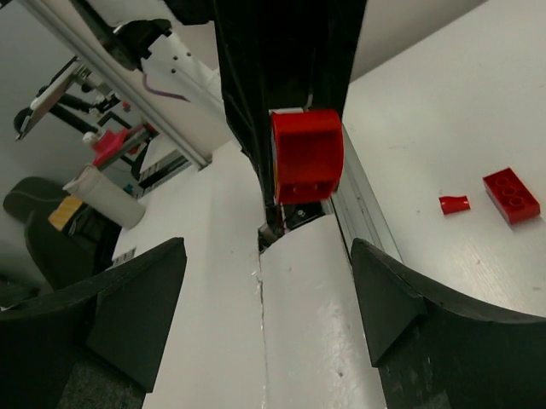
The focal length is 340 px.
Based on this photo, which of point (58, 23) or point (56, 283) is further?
point (56, 283)

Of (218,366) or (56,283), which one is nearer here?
(218,366)

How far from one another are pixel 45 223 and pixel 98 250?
2.919 ft

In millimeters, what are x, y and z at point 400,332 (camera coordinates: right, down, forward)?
(32, 35, 89)

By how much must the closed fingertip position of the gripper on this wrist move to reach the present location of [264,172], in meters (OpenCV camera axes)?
(-0.004, -0.036, 0.045)

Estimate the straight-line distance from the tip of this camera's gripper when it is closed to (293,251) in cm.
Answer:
38.9

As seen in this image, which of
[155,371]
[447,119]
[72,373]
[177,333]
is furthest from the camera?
[177,333]

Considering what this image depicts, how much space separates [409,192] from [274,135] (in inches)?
14.37

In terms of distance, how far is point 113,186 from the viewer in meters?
0.863

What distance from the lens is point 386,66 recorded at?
705mm

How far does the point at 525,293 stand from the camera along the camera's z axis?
1.081 ft

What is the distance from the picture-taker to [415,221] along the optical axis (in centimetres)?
44.7

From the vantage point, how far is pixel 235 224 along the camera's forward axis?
2.188 ft

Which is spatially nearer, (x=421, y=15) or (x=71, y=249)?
(x=421, y=15)

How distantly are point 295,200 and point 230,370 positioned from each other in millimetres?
379

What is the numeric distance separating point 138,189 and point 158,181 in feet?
0.587

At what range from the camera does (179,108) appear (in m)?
0.807

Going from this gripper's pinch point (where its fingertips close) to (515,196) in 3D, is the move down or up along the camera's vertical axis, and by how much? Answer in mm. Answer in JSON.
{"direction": "up", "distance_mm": 25}

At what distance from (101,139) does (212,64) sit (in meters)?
0.901

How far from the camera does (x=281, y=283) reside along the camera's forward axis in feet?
1.678

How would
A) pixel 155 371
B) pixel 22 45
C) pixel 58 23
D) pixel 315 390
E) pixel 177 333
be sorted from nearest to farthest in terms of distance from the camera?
pixel 155 371
pixel 315 390
pixel 177 333
pixel 58 23
pixel 22 45

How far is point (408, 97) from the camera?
1.979ft

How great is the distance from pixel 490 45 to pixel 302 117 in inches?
22.71

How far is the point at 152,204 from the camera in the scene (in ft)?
3.063

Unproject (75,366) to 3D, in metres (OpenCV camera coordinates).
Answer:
(-0.044, 0.035, 0.071)

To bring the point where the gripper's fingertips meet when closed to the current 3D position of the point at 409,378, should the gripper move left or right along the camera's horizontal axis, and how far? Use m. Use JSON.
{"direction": "right", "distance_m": 0.038}

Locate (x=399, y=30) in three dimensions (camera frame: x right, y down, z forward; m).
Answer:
(0.266, -0.384, 0.741)
